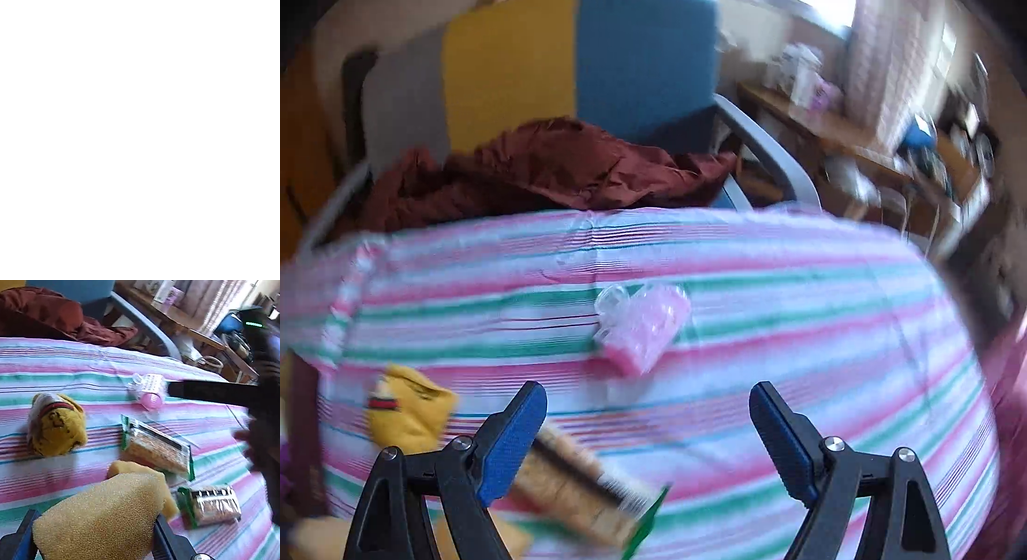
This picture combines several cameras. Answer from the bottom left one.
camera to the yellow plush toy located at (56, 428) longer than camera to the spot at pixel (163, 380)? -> No.
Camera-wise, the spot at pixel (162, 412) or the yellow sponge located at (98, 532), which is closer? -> The yellow sponge located at (98, 532).
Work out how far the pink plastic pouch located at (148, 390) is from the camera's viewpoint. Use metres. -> 0.353 metres.
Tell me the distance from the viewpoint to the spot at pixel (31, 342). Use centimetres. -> 34.1 centimetres.
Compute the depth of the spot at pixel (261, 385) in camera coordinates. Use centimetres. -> 18.1 centimetres.
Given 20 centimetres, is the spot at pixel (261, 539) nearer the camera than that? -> No.
